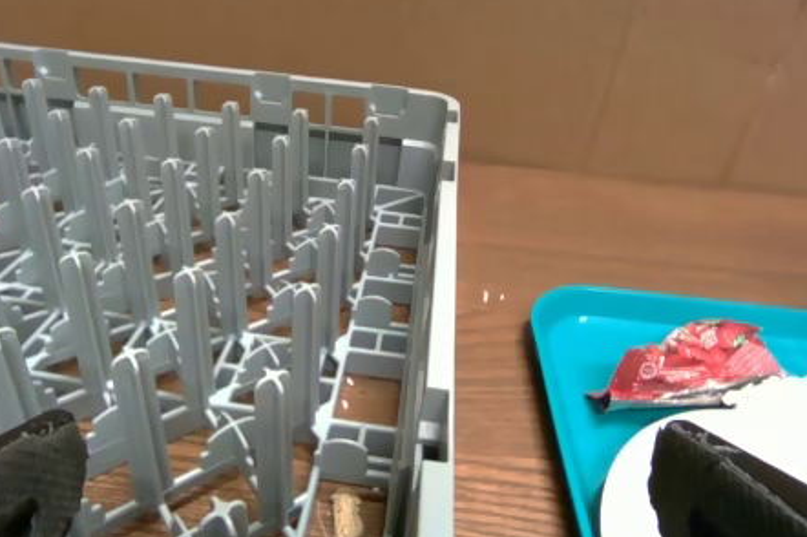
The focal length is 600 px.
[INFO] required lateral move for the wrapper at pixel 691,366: Right.
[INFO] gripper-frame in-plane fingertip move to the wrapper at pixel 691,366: 18.2 centimetres to the right and 14.2 centimetres down.
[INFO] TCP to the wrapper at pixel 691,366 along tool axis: 19.7 centimetres.
